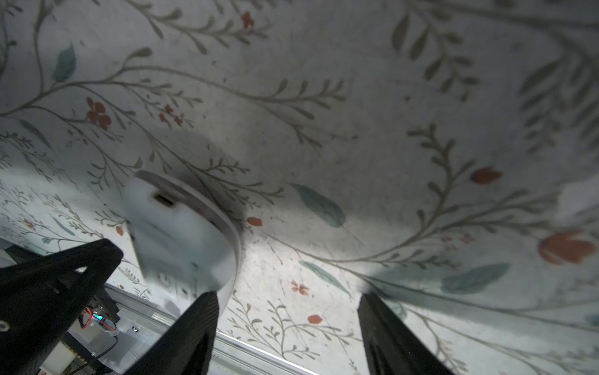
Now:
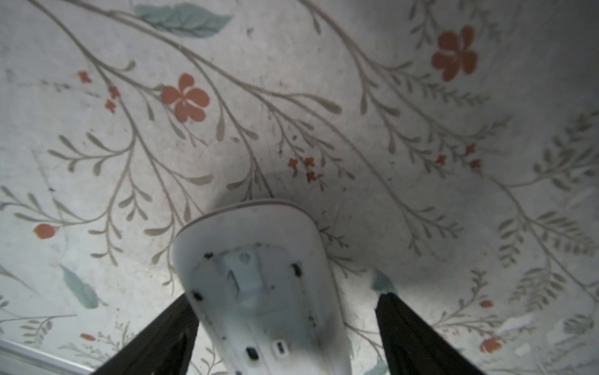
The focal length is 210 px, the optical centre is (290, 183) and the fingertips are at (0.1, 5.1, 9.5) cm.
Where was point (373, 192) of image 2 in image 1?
[223, 103]
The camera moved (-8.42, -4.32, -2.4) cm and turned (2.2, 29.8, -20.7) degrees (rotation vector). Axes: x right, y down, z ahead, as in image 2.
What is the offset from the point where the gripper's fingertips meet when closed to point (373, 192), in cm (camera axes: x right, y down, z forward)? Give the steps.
Match in image 1: (223, 103)
Lens distortion: small
With the camera's turn undone = (223, 103) rotated by (-2.2, -29.8, 20.7) degrees = (118, 39)
Shift in x = 118 - 373 = -255 px
Pixels from centre = 118 - 290 = -172 px
Depth = (focal length · move right - pixels from centre · move ahead) / shift = (210 · (-8.42) - (-172) · (-2.4)) / (-255) = (-1768.2 - 412.8) / (-255) = -2181 / (-255) = 8.6 cm
Right of the camera = (x - centre x) · depth / focal length = (373 - 290) · 8.6 / 210 = 3.4 cm
Down from the camera = (y - centre y) · depth / focal length = (192 - 183) · 8.6 / 210 = 0.4 cm
From the fingertips = (right, down, depth) - fingertips = (3.4, 0.4, 8.6) - (0.1, 5.1, 9.5) = (3.3, -4.7, -0.9) cm
Between the fingers? no
